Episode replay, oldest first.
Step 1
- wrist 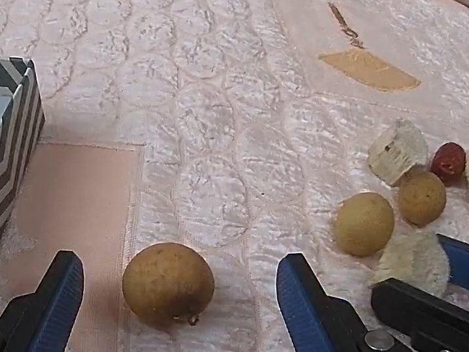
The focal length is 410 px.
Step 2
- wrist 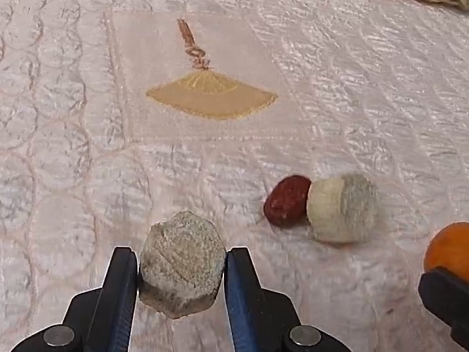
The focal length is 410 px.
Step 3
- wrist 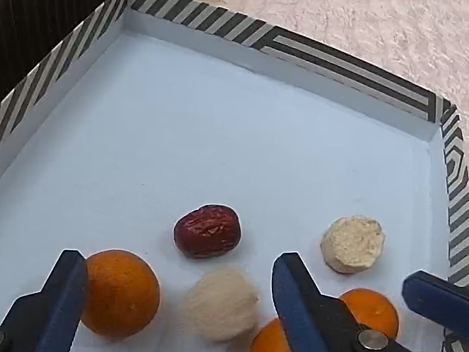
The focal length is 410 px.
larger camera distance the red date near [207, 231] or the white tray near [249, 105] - the white tray
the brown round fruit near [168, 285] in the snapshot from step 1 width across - 1.1 inches
